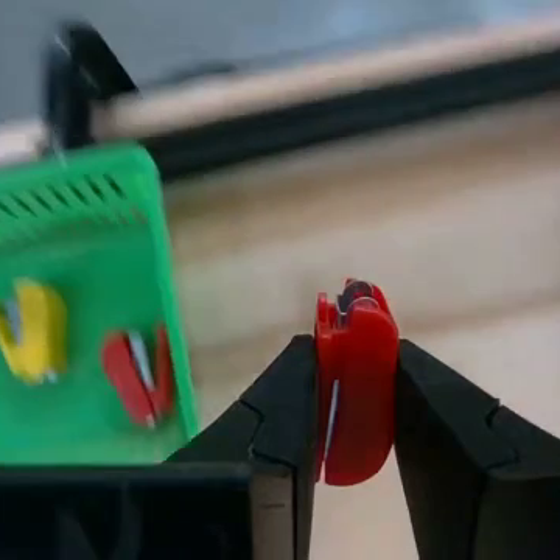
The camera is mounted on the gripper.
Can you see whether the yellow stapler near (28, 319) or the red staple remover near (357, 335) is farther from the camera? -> I think the yellow stapler.
